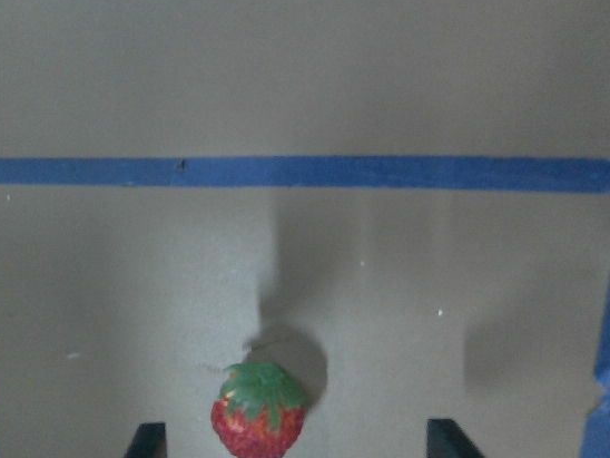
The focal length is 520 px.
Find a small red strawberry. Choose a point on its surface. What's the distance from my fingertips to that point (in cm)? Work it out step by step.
Where the fingertips would meet: at (294, 440), depth ≈ 16.0 cm
Small red strawberry: at (257, 411), depth ≈ 16.7 cm
Forward = object depth − fingertip depth = 16.7 − 16.0 = 0.7 cm
Right of the fingertips ≈ -1.1 cm
Down from the fingertips ≈ -0.7 cm
Straight-line distance = √(forward² + right² + down²) = √(0.7² + (-1.1)² + (-0.7)²) = 1.5 cm
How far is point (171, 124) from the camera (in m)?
0.174
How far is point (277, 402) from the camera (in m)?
0.169
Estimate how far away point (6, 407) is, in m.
0.223
